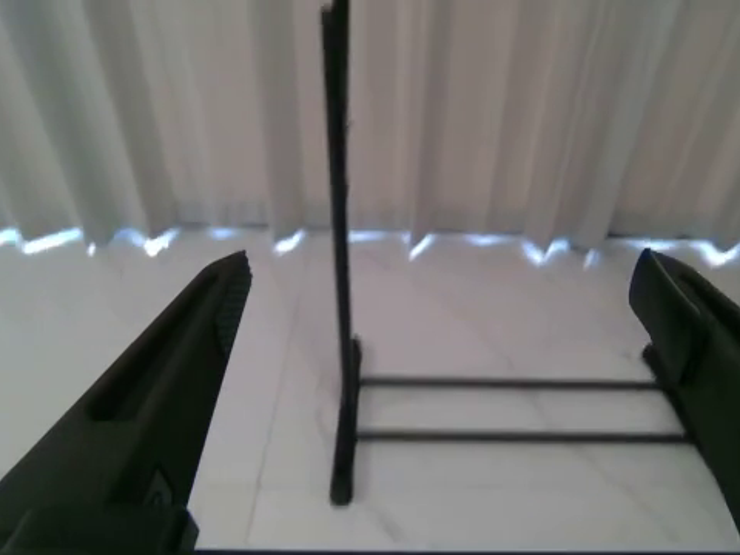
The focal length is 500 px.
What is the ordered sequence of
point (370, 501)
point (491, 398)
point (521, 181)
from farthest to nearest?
point (521, 181)
point (491, 398)
point (370, 501)

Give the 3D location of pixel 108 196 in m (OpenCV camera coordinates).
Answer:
(-0.756, -0.237, 1.500)

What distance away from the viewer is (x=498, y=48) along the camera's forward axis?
128.4 cm

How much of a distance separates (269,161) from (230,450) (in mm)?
801

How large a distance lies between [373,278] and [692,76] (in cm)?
103.5

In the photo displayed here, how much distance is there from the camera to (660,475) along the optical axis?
89.6 centimetres

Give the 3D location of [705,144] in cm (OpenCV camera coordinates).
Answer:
(99.1, -39.4, 139.6)

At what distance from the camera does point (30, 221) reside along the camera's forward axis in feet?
4.949

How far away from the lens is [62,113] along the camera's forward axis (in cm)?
135.5

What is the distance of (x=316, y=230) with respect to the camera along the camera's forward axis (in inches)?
63.68

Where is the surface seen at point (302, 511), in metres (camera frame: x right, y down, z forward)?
(-0.110, 0.395, 0.848)

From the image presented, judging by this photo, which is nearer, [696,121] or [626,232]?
[696,121]

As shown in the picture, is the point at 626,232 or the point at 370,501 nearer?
the point at 370,501

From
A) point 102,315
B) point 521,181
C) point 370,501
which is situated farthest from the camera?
point 521,181

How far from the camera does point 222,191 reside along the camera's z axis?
1540 mm

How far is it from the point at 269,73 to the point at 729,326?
4.367 feet

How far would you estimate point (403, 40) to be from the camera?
1.279m

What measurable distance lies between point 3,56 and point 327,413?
3.895 feet

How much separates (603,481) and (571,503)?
8.7 cm

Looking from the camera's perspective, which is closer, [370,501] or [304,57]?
[370,501]

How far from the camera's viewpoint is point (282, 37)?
1286 mm

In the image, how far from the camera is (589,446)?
37.45 inches

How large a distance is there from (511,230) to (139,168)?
1.132 metres
